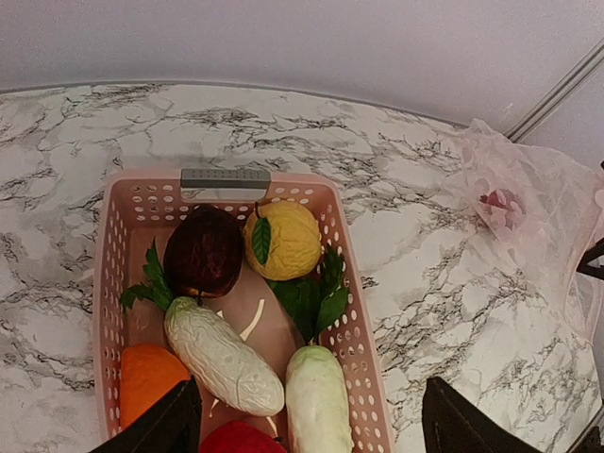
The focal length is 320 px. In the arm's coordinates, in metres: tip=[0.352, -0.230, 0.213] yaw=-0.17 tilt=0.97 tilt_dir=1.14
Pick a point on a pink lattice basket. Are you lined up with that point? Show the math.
Pink lattice basket: at (145, 203)
Going straight down, the gripper lands at: (241, 392)
Offset right in the picture ≈ -0.101 m
Offset up in the picture ≈ 0.154 m
Picture right, in the arm's axes = (cos(yaw), sin(yaw)) = (cos(-0.17), sin(-0.17)) = (0.986, -0.169)
Picture up, in the arm's axes = (-sin(yaw), cos(yaw)) = (0.169, 0.986)
Move = offset right × picture right + offset up × picture up = -0.101 × (0.986, -0.169) + 0.154 × (0.169, 0.986) = (-0.074, 0.169) m
New position = tip + move = (0.352, -0.230) + (-0.074, 0.169) = (0.278, -0.061) m
Length of the move = √((-0.074)² + 0.169²) = 0.184 m
Lined up (within 0.02 m)? 0.184 ≥ 0.02, so no
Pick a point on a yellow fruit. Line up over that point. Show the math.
Yellow fruit: at (294, 252)
Going straight down, the gripper lands at: (241, 392)
Offset right in the picture ≈ 0.038 m
Offset up in the picture ≈ 0.116 m
Picture right, in the arm's axes = (cos(yaw), sin(yaw)) = (cos(-0.17), sin(-0.17)) = (0.986, -0.169)
Picture up, in the arm's axes = (-sin(yaw), cos(yaw)) = (0.169, 0.986)
Move = offset right × picture right + offset up × picture up = 0.038 × (0.986, -0.169) + 0.116 × (0.169, 0.986) = (0.057, 0.108) m
New position = tip + move = (0.352, -0.230) + (0.057, 0.108) = (0.409, -0.122) m
Length of the move = √(0.057² + 0.108²) = 0.122 m
Lined up already (within 0.02 m)? 0.122 ≥ 0.02, so no
